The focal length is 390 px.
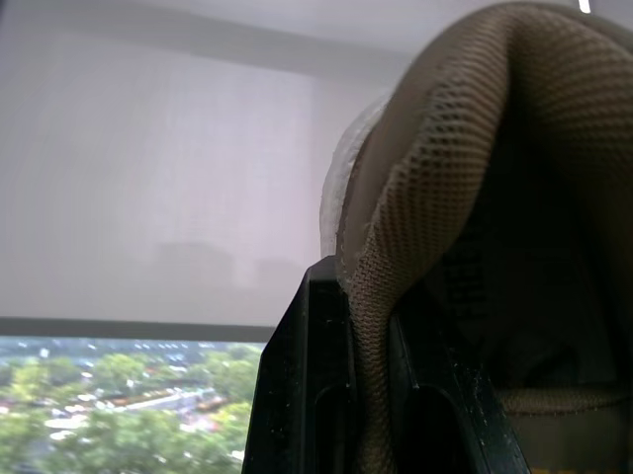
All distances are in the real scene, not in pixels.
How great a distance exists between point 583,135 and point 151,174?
31.93 inches

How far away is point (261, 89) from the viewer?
856 millimetres

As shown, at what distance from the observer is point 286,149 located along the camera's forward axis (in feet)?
2.789

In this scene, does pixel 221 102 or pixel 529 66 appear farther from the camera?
pixel 221 102

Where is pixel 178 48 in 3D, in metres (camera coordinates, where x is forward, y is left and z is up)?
(0.832, 0.303, 0.407)

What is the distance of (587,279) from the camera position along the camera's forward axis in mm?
97

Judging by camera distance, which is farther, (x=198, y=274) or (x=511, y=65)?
(x=198, y=274)

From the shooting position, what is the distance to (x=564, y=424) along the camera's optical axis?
0.083m

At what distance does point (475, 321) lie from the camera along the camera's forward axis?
9.8cm

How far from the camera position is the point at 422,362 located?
61 mm

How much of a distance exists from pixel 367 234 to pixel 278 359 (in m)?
0.024

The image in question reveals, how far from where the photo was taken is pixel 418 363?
0.199ft

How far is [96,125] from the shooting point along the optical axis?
763 millimetres

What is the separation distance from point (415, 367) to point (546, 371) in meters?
0.051

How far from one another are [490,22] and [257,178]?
0.788m

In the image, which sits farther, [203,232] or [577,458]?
[203,232]

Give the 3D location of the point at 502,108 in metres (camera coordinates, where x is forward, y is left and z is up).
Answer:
(0.060, -0.028, 0.020)

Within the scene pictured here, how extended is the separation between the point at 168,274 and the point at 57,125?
1.178 ft

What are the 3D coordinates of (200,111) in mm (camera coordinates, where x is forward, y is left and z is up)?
(822, 252, 268)

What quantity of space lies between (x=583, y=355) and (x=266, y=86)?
2.841 ft

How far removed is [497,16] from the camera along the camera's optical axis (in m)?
0.062
